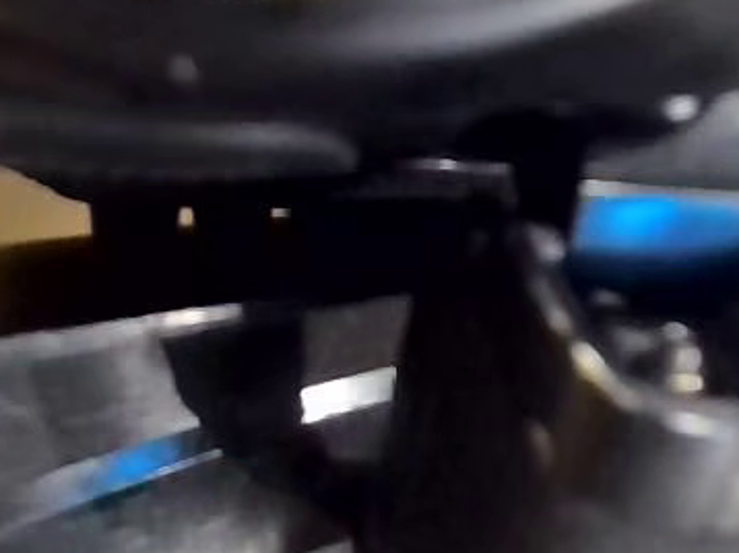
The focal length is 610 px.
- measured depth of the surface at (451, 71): 5 centimetres
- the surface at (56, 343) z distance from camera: 7 centimetres
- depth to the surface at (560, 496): 5 centimetres
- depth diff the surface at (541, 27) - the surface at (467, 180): -2 centimetres
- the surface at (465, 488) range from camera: 6 centimetres
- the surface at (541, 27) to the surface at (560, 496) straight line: 4 centimetres
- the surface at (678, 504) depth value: 5 centimetres
